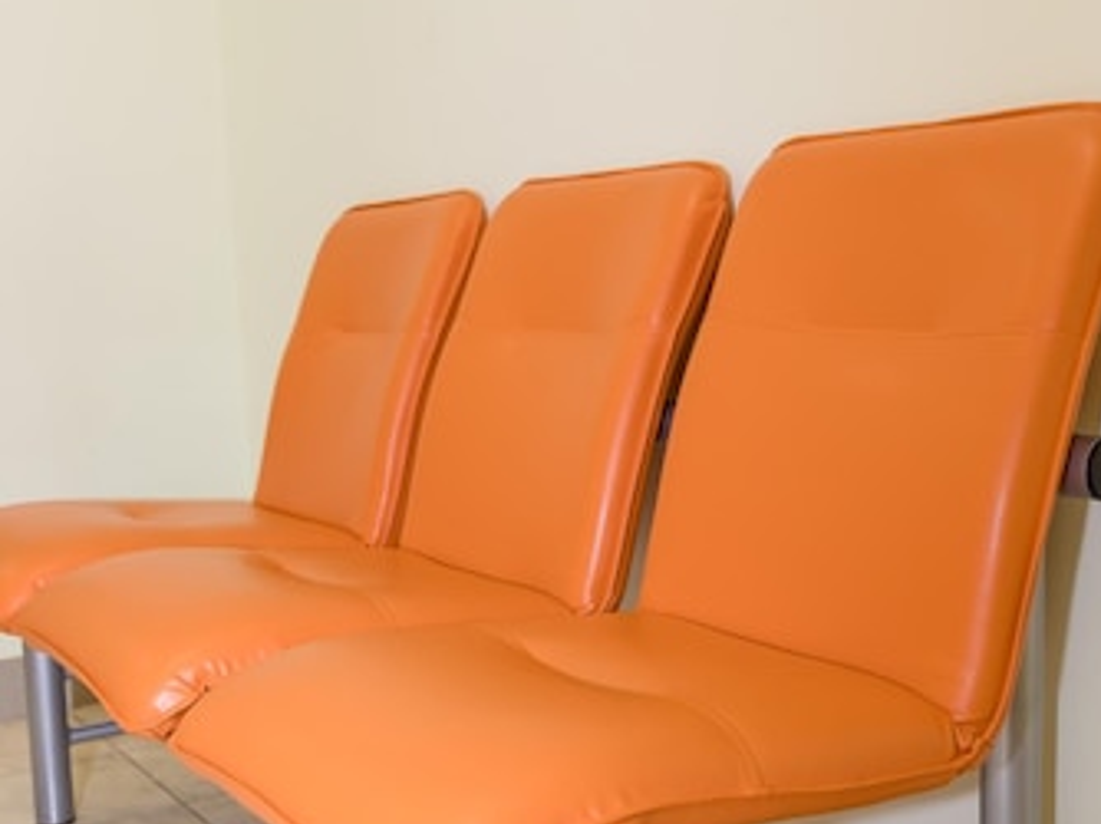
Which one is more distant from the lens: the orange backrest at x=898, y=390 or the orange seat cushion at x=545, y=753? orange backrest
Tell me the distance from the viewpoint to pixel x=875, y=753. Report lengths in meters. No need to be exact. 1.20
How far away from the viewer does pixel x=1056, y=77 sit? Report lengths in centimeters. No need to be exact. 141
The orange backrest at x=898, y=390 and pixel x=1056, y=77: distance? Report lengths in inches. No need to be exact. 12
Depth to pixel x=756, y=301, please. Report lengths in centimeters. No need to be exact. 153
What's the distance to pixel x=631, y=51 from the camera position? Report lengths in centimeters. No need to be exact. 189
